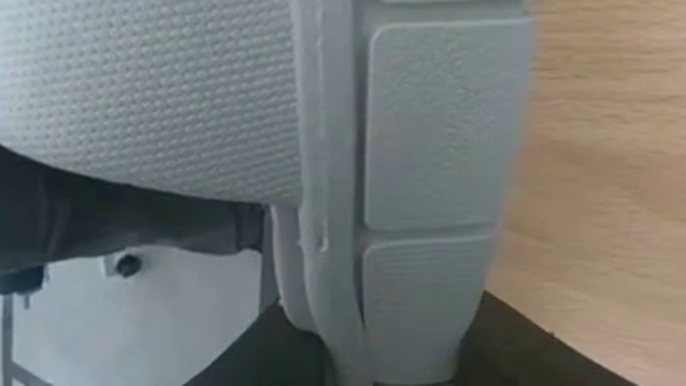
The image puts the light grey slide at (x=400, y=89) at a depth of 6.1 centimetres.
The image puts the point at (x=368, y=379) at a depth of 8.0 centimetres.
The image puts the point at (x=125, y=64) at a depth of 6.0 centimetres.
The image puts the point at (x=183, y=279) at a depth of 137.0 centimetres.
The image puts the point at (x=348, y=341) at a depth of 7.6 centimetres.
The image puts the point at (x=343, y=153) at a depth of 6.4 centimetres.
The point at (x=677, y=180) has a depth from the camera of 14.0 centimetres.
Looking through the camera, the point at (x=485, y=165) is about 6.7 centimetres away.
